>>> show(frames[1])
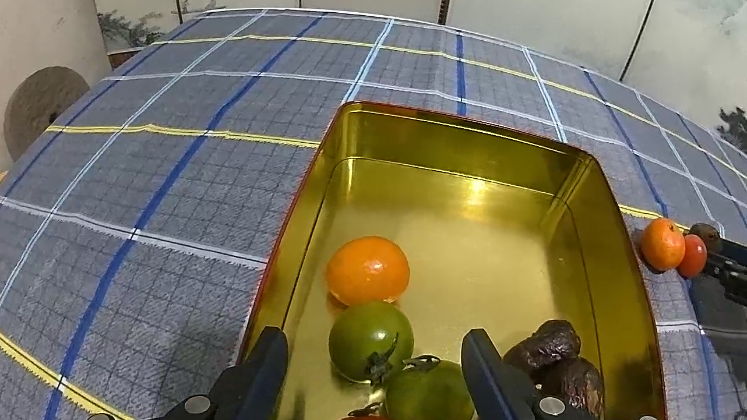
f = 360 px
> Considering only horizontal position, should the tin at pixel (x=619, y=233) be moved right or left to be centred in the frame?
Left.
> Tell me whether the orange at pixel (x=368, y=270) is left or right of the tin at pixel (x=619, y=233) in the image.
Left.
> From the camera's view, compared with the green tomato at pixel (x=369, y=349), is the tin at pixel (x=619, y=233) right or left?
Right.
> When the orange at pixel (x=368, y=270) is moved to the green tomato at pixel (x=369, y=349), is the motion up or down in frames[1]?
Down.
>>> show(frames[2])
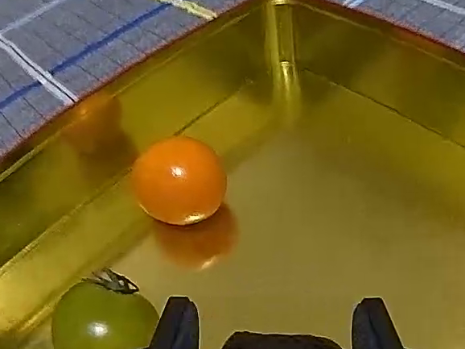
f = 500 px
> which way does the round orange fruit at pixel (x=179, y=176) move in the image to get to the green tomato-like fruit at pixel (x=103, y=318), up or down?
Down.
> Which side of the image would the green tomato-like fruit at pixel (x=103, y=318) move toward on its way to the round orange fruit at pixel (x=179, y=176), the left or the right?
Right.
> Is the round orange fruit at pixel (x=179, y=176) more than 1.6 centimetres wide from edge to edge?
Yep.
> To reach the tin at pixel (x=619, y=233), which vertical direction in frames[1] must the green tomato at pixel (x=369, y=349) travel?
Up.
